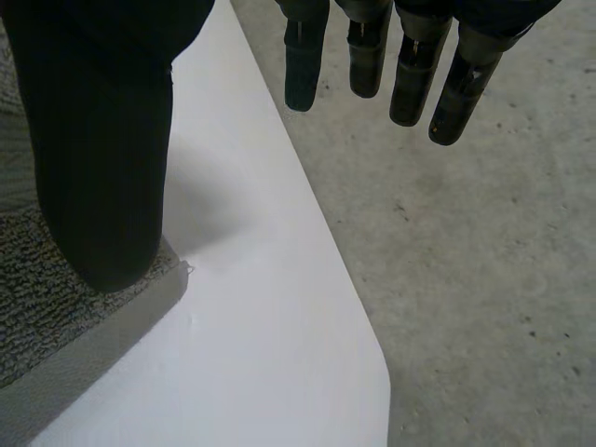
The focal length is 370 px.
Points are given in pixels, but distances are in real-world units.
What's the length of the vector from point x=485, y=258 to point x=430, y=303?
10.0 centimetres

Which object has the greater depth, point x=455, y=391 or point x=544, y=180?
Point x=455, y=391

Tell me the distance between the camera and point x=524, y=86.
44.9 centimetres

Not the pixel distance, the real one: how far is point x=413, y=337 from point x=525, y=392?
17.1 centimetres

